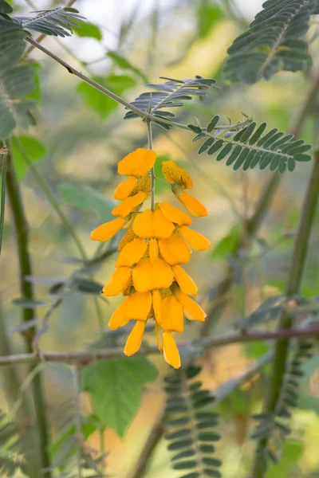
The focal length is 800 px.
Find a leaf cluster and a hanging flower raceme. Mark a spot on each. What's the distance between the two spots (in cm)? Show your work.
Leaf cluster: at (252, 146), depth ≈ 36.0 cm
Hanging flower raceme: at (153, 255), depth ≈ 35.0 cm
Difference across the image ≈ 6.6 cm
Depth difference = 36.0 - 35.0 = 1.0 cm
Straight-line distance = sqrt(difference across the image^2 + depth difference^2) = sqrt(6.6^2 + 1.0^2) = 6.7 cm
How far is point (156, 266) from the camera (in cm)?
35.3
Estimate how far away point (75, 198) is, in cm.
53.0
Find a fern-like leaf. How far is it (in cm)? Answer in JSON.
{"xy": [282, 412], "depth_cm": 51.3}
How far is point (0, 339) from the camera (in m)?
0.604
